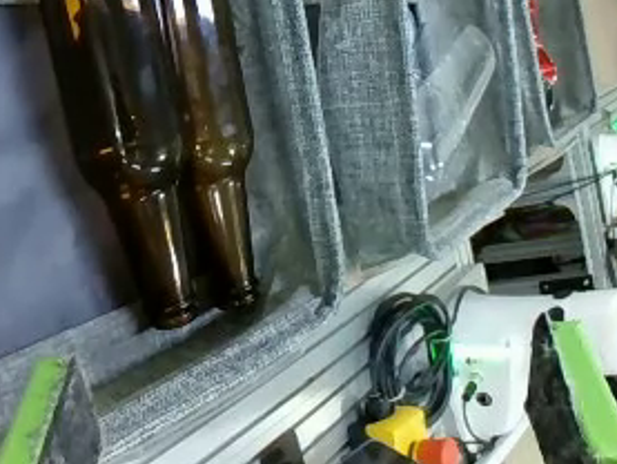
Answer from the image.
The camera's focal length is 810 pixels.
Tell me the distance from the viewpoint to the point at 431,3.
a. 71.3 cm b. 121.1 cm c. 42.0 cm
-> a.
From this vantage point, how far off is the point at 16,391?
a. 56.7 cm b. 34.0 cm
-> b.
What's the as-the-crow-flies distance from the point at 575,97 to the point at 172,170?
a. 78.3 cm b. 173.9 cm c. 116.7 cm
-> a.
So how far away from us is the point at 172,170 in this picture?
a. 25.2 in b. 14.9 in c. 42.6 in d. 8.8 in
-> b.
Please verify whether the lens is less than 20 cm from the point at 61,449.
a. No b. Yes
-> b.
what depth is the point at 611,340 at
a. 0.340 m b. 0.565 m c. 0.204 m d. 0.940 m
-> d.
